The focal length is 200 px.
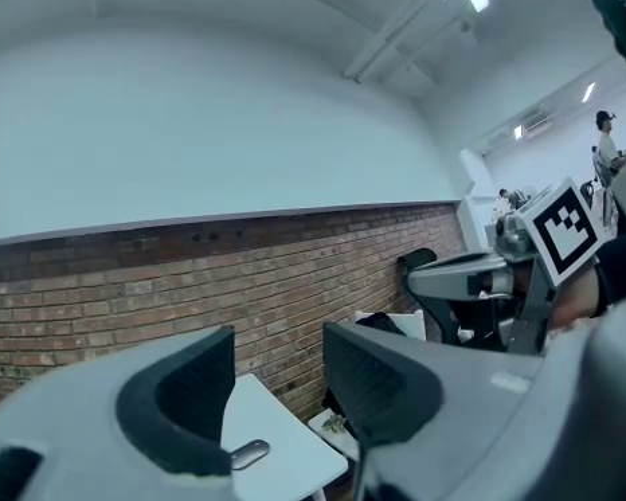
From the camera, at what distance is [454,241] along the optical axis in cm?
241.2

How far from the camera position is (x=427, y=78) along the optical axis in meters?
2.181

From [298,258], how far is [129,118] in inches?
41.58

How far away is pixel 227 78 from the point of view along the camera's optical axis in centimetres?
85.5

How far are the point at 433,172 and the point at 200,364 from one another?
8.865ft

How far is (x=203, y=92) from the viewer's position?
75.9cm

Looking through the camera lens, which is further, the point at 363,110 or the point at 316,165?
the point at 363,110

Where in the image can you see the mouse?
(251, 454)

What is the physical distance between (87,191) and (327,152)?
121.1 cm

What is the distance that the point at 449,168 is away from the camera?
2.613m

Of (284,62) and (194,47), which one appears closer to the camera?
(194,47)

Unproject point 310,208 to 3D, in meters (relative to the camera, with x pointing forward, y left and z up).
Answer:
(1.009, 0.007, 0.208)

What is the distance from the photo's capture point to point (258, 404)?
57.7 cm

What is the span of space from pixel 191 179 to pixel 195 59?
0.851m

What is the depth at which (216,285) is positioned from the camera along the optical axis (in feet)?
2.620

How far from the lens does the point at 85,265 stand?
49.1 centimetres

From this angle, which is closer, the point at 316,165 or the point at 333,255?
the point at 316,165

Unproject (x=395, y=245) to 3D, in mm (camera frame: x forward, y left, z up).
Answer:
(1586, -647, 35)
